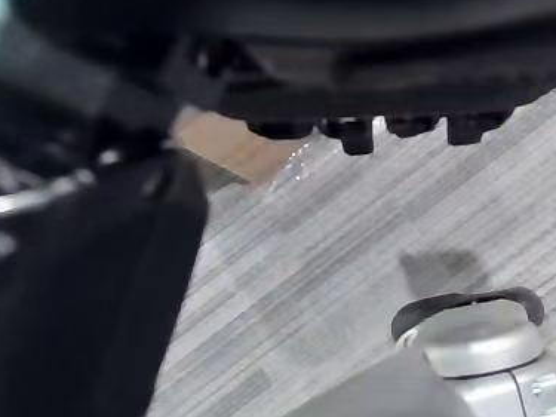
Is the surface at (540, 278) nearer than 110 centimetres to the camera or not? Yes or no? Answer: Yes.
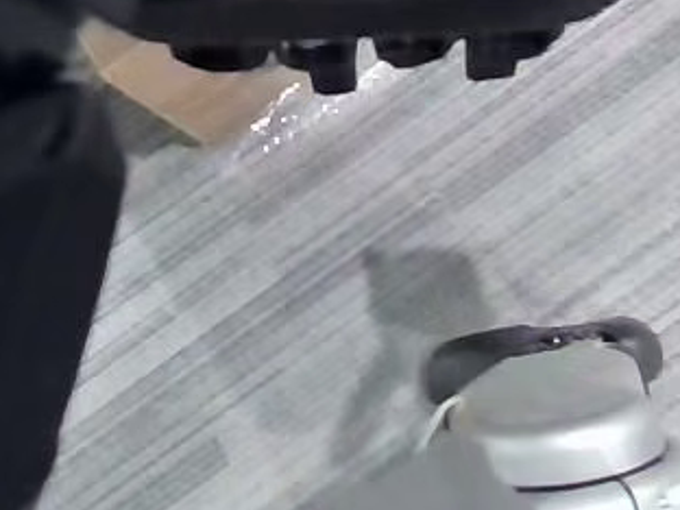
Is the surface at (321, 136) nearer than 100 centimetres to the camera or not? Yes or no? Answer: Yes.
